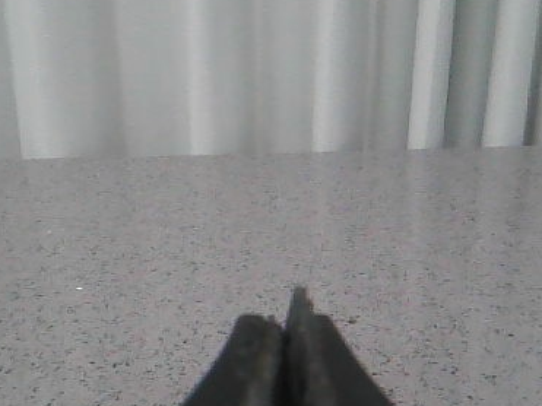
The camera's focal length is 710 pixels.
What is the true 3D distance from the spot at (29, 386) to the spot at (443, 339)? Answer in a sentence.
The spot at (29, 386) and the spot at (443, 339) are 24.3 cm apart.
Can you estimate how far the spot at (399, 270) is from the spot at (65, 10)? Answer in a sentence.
The straight-line distance between the spot at (65, 10) and the spot at (399, 270) is 42.4 cm.
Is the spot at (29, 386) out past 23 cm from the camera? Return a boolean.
True
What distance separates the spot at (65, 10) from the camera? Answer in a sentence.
The spot at (65, 10) sits 71.1 cm from the camera.
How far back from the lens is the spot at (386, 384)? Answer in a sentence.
In camera coordinates, the spot at (386, 384) has a depth of 39.9 cm.
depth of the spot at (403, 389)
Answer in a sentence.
From the viewpoint of this photo, the spot at (403, 389) is 39.5 cm away.
